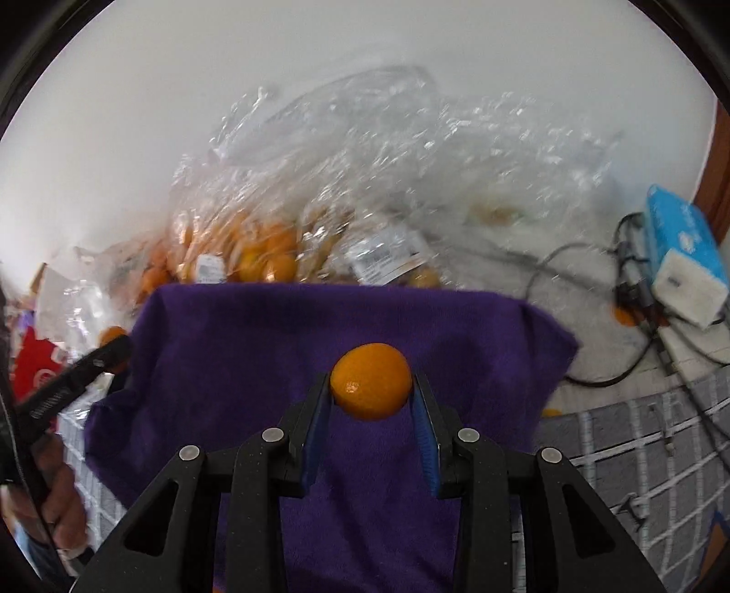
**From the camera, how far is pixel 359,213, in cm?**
approx. 20.9 cm

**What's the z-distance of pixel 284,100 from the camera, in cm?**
approx. 19.6 cm

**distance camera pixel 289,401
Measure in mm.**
approx. 177 mm

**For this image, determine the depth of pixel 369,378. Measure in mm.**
approx. 103 mm

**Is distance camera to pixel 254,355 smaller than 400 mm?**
yes

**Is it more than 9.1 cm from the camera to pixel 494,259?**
yes

